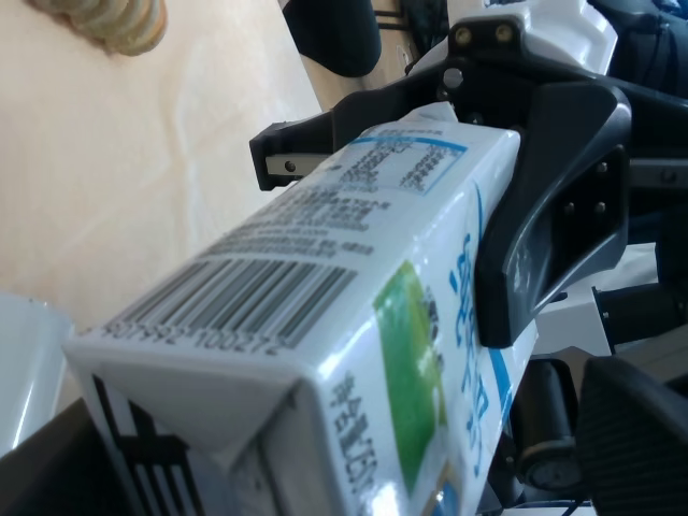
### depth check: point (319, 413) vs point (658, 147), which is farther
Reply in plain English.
As for point (319, 413) and point (658, 147), the farther away is point (658, 147).

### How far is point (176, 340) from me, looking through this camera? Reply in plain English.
From the viewpoint of this photo, point (176, 340) is 69mm away.

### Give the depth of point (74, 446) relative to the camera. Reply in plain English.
The camera depth at point (74, 446) is 77mm.

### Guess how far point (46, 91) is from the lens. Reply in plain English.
The camera depth at point (46, 91) is 349mm.

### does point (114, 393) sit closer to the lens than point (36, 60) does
yes

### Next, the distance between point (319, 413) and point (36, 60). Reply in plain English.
Measured in 3D, the distance from point (319, 413) to point (36, 60) is 348mm.

